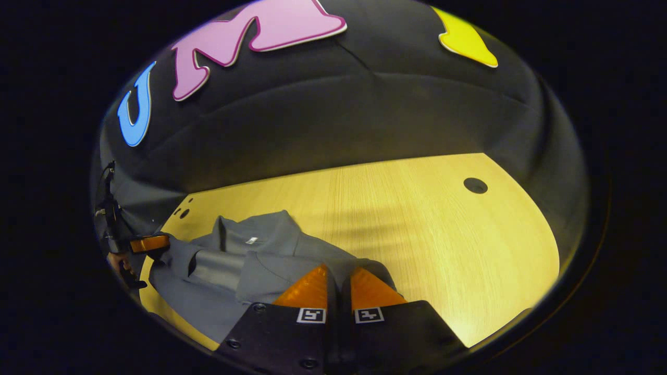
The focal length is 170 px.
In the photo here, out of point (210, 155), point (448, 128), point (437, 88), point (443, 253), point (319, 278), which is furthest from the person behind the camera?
point (210, 155)

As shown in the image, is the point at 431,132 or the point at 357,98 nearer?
the point at 357,98

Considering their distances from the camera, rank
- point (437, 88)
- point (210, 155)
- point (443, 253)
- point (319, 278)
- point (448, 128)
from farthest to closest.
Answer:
point (210, 155) → point (448, 128) → point (437, 88) → point (443, 253) → point (319, 278)

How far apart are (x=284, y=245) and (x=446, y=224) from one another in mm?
246

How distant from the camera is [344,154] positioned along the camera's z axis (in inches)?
13.80

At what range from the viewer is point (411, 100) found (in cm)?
23.4

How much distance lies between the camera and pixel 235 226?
11.61 inches

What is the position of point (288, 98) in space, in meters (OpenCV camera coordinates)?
(-0.078, -0.182, 0.237)

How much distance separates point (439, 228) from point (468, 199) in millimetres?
91

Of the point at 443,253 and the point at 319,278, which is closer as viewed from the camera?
the point at 319,278

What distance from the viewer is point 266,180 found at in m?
0.422

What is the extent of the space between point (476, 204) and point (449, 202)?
0.054 m

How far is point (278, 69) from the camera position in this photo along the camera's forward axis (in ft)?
0.615

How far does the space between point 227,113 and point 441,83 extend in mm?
408

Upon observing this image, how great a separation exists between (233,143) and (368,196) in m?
0.315

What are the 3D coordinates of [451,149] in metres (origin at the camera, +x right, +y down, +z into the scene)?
(0.278, -0.115, 0.315)

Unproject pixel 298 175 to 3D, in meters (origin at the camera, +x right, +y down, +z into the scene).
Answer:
(-0.089, -0.046, 0.402)

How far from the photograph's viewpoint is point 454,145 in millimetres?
303

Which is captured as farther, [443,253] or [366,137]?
[366,137]

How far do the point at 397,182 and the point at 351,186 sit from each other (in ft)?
0.290

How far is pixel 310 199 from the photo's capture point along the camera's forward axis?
32.0 centimetres

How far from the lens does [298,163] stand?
0.375 metres

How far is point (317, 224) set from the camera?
0.266 m
